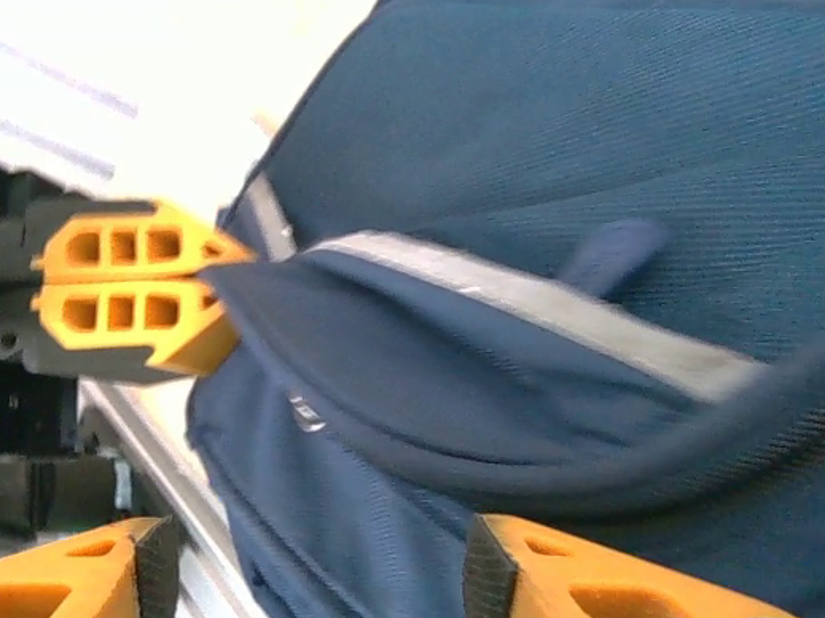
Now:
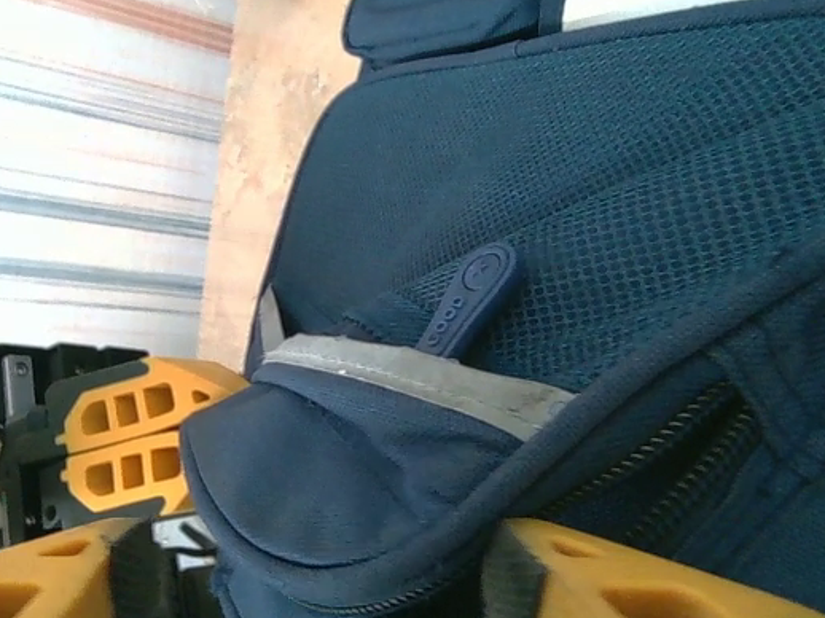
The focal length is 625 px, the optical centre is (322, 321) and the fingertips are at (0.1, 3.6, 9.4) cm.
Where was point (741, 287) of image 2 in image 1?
out of view
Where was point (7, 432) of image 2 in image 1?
out of view
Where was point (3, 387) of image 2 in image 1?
out of view
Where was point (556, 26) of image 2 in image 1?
out of view
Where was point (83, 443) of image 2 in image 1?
[65, 273]
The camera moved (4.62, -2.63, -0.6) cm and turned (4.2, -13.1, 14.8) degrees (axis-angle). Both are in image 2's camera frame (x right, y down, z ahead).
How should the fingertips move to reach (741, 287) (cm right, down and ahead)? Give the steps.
Same point in image 1: out of view, so can't triangulate
Depth by eye ≈ 9.0 cm
Right of the camera = (x − centre x) × depth ÷ focal length = (741 − 322) × 9.0 ÷ 625 = 6.0 cm
Down from the camera = (y − centre y) × depth ÷ focal length = (287 − 321) × 9.0 ÷ 625 = -0.5 cm
Offset = (right, down, depth) − fingertips = (6.0, -0.5, 9.0) − (0.1, 3.6, 9.4) = (5.9, -4.1, -0.4) cm
Would the fingertips close on that exact spot? no
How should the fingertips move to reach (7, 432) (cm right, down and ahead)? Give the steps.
Same point in image 1: out of view, so can't triangulate
Depth by eye ≈ 21.2 cm
Right of the camera = (x − centre x) × depth ÷ focal length = (7 − 322) × 21.2 ÷ 625 = -10.7 cm
Down from the camera = (y − centre y) × depth ÷ focal length = (432 − 321) × 21.2 ÷ 625 = 3.8 cm
Offset = (right, down, depth) − fingertips = (-10.7, 3.8, 21.2) − (0.1, 3.6, 9.4) = (-10.8, 0.2, 11.8) cm
Would the fingertips close on that exact spot? no
